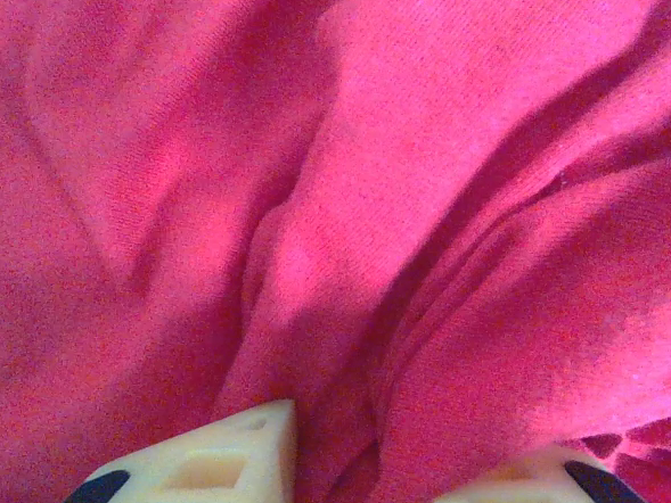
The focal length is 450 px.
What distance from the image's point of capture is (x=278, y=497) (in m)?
0.072

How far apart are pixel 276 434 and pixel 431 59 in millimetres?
68

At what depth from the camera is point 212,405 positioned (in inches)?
3.84

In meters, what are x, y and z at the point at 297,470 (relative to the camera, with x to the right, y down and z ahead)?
(-0.007, 0.043, 0.086)

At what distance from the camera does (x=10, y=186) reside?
0.318 feet

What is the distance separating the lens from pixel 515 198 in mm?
77

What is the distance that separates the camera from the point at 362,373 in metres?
0.088

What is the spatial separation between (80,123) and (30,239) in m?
0.027

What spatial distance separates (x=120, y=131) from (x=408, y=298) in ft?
0.222

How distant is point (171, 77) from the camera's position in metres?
0.090

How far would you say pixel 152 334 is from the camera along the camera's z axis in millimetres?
93

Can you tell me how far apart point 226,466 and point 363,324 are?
0.034 metres

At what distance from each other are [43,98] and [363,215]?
0.074 meters

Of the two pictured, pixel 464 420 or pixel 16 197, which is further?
pixel 16 197

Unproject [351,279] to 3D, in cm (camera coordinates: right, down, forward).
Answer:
(0.3, 0.5, 8.1)

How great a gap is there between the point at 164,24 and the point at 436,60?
5.6cm

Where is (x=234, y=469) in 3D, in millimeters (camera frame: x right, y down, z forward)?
(-16, 35, 71)

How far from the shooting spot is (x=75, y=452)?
0.291ft

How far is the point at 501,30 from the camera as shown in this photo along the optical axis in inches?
2.82

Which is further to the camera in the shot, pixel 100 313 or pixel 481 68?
pixel 100 313

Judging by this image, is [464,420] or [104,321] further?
[104,321]
